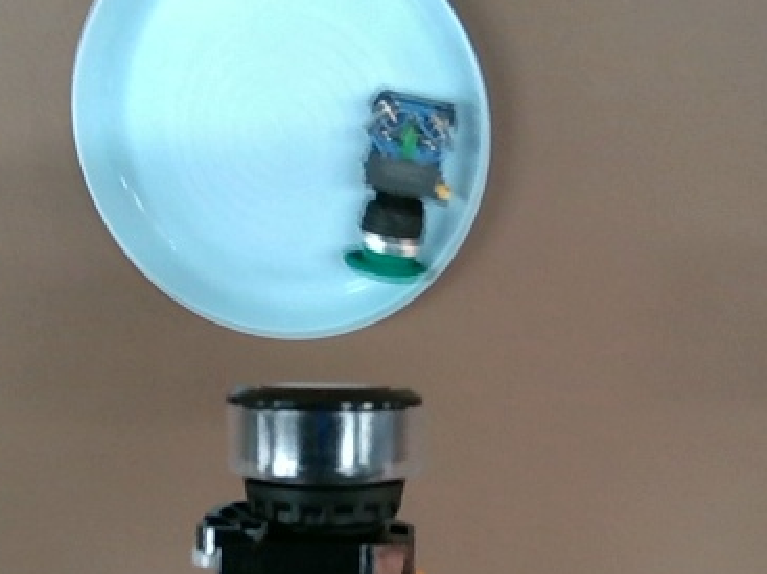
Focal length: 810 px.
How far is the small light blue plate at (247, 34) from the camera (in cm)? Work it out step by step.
True size ≈ 18.3 cm
Edges: (74, 118), (487, 118)
Size in pixels = 487 − 74 = 413 px
Distance from the camera = focal length × true size ÷ size in pixels = 810 × 18.3 ÷ 413 = 35.9 cm
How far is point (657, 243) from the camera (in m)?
0.37
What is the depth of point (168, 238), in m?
0.39
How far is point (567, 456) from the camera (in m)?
0.42
